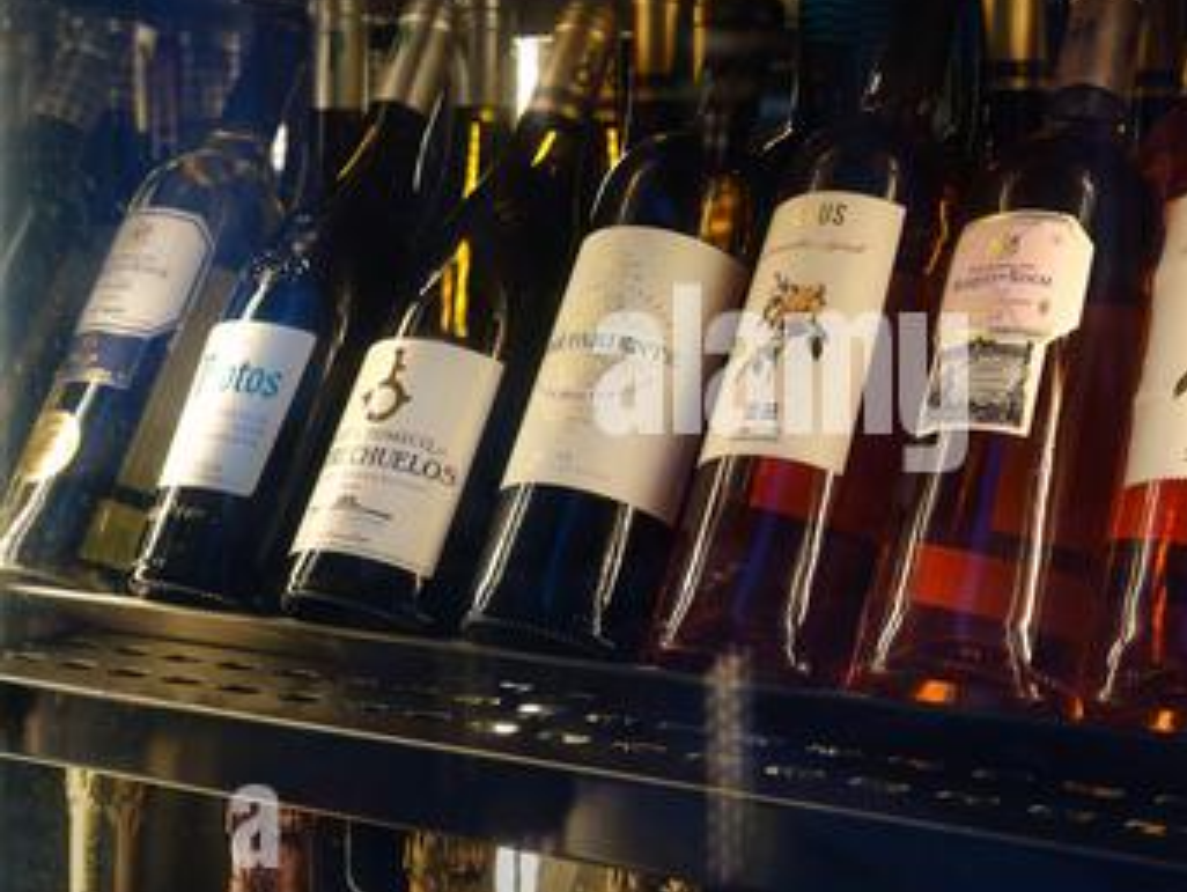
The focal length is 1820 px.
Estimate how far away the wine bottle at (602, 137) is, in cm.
114.1
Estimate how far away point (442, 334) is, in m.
0.93
